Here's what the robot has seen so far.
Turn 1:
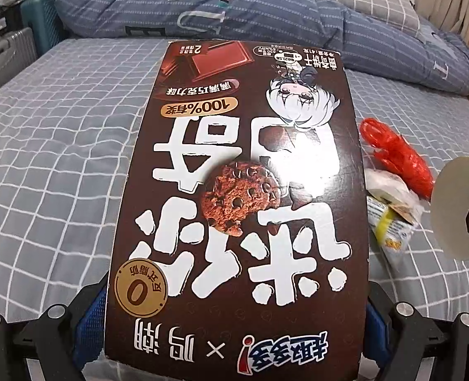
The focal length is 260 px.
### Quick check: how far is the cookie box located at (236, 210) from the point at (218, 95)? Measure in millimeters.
49 mm

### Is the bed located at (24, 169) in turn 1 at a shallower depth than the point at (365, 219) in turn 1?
no

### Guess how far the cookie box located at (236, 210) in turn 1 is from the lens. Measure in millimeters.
80 mm

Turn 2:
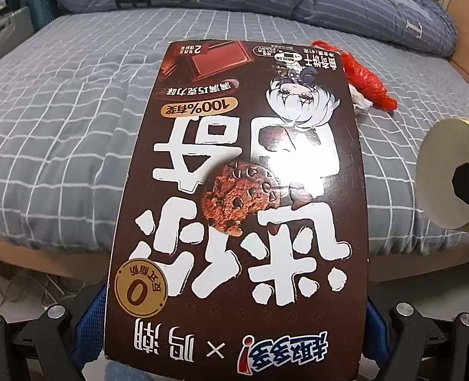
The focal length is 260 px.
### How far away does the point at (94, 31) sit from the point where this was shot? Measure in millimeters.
389 mm

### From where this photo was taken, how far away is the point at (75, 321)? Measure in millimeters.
62 mm

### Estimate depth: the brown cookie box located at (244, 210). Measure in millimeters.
80 mm

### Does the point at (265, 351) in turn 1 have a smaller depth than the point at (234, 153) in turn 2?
yes

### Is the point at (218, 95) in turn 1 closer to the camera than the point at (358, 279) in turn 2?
no

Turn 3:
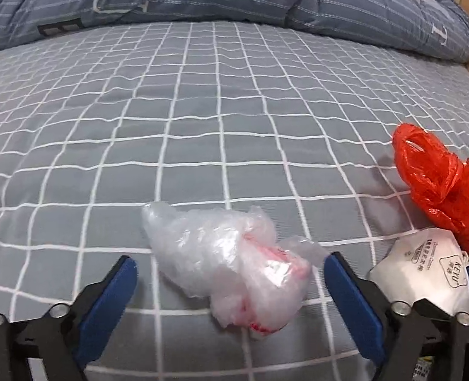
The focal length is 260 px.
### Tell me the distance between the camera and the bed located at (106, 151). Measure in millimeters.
198 mm

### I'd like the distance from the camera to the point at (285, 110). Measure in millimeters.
264 mm

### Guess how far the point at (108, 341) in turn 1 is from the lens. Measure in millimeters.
66 mm

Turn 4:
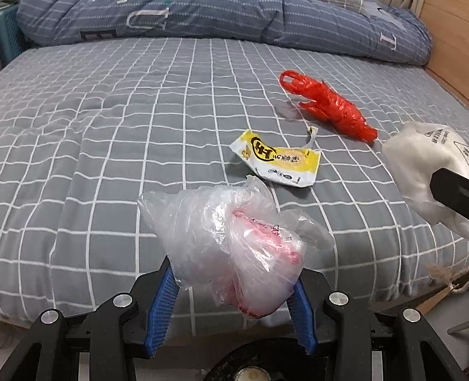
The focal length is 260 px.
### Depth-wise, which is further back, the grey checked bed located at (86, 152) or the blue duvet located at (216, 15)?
the blue duvet

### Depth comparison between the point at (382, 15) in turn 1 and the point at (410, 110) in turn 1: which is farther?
the point at (382, 15) in turn 1

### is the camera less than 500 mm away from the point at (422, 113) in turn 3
yes

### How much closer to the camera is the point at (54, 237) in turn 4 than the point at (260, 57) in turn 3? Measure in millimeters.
172 mm

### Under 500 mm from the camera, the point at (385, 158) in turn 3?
yes

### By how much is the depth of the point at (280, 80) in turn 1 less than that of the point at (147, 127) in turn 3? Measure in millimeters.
123 mm

